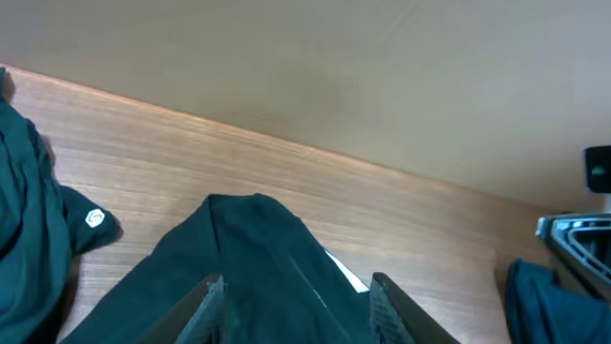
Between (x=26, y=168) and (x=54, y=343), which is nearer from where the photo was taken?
(x=54, y=343)

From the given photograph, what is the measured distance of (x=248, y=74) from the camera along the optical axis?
46.5 cm

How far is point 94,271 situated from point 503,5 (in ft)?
1.749

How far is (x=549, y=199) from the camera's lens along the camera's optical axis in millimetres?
793

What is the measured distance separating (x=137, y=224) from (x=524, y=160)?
2.181 ft

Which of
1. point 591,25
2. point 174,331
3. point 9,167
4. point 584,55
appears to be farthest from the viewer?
point 584,55

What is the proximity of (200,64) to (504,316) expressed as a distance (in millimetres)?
637

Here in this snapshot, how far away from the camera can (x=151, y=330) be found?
6.3 centimetres

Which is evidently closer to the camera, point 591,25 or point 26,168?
point 26,168

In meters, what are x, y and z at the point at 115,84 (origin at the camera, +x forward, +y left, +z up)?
(0.475, 0.265, 0.122)

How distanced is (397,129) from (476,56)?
0.164 metres

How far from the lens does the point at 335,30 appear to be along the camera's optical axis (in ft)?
1.335

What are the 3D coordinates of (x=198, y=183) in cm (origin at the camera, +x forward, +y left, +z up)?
(47.8, 14.8, -1.6)

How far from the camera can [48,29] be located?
0.401m

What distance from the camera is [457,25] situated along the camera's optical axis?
403mm

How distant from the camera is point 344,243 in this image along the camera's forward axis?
53.3 centimetres

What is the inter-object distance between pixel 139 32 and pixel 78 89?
0.462 ft

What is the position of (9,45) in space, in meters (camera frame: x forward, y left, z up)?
(0.419, 0.368, 0.157)

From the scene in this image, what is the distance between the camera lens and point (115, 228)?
1.302ft

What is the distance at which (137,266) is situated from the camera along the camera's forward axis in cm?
38.0

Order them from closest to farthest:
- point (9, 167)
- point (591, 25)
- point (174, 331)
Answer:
point (174, 331)
point (9, 167)
point (591, 25)

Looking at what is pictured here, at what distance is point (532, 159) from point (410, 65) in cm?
36.5
